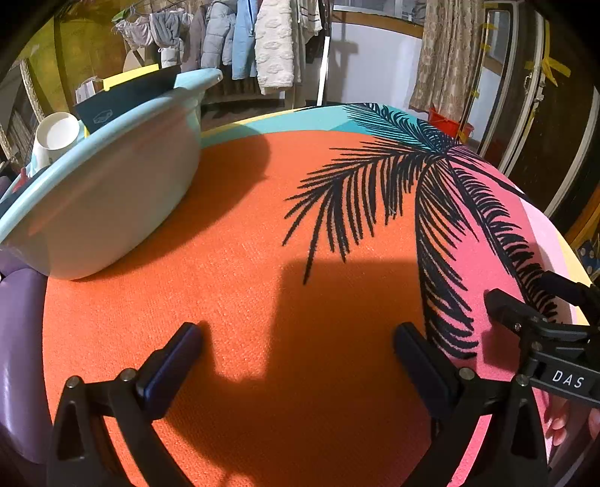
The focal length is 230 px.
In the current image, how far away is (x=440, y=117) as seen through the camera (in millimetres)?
1221

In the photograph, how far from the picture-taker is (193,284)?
0.423 feet

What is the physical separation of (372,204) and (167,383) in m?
0.17

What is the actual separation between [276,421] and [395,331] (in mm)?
73

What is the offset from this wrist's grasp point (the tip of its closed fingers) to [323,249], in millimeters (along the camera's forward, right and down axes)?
(14, 17, -41)

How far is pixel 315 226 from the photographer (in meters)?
0.16

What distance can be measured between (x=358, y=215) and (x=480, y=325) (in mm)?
118

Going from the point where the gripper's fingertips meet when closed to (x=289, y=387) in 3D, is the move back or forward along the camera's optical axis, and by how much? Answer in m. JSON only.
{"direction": "back", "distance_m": 0.034}

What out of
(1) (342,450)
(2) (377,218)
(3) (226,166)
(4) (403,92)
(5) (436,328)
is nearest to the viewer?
(1) (342,450)

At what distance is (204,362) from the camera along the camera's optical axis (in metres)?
0.10

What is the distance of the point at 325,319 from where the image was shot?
0.12m

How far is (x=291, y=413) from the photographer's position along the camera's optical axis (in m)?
0.09

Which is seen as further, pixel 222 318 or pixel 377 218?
pixel 377 218

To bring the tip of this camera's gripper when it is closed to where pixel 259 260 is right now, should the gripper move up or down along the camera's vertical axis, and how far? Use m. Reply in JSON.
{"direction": "up", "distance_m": 0.034}

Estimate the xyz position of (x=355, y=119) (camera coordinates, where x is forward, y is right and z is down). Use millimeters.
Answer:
(297, 91, -215)

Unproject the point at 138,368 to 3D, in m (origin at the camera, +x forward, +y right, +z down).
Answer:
(0.097, -0.089, 0.061)

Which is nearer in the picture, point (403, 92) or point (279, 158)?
point (279, 158)

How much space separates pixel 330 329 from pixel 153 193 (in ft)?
0.44

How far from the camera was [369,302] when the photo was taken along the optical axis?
12.3 cm

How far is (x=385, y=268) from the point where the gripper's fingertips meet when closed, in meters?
0.06

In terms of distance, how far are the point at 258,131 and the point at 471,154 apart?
0.33m

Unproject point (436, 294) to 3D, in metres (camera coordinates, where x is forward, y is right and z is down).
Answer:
(0.124, 0.088, 0.022)

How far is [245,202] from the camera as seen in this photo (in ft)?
0.57

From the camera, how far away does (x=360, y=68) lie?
4.515 feet

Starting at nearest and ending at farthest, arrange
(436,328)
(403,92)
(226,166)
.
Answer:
(436,328) → (226,166) → (403,92)

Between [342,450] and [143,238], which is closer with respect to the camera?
[342,450]

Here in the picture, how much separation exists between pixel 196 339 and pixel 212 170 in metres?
0.17
